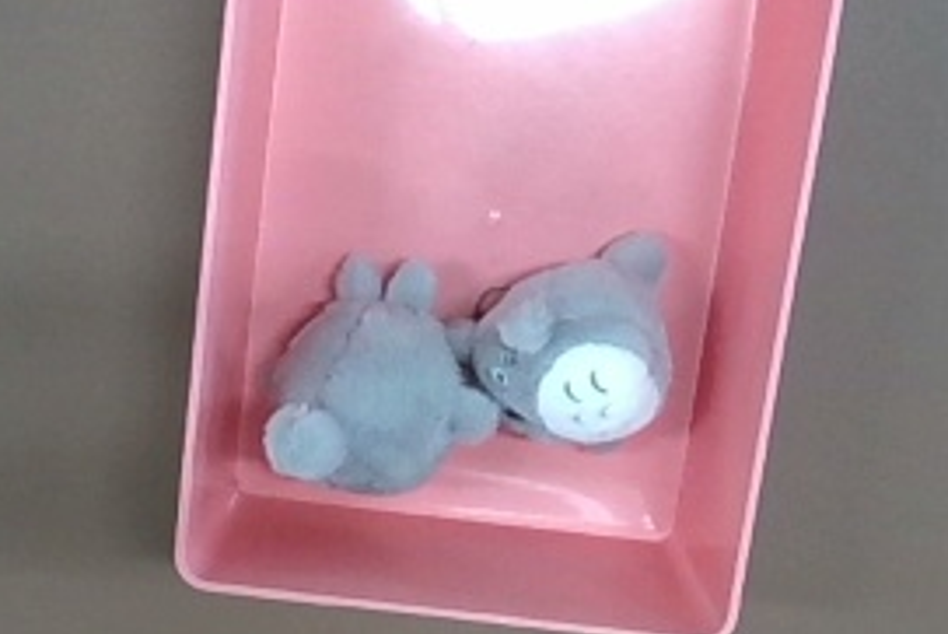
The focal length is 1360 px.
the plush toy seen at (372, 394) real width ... 90 mm
